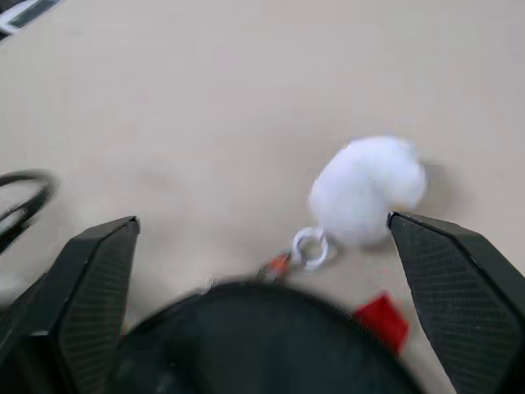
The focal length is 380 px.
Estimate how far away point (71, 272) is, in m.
0.069
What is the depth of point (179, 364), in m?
0.199
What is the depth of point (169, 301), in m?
0.241
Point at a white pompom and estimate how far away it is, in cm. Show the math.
Location: (376, 176)
Edges: (325, 231), (411, 145)
Size in pixels = √((411 - 325)² + (231 - 145)²) = 122 px
True size ≈ 6.8 cm
Distance = focal length · true size / size in pixels = 380 · 6.8 / 122 = 21.2 cm
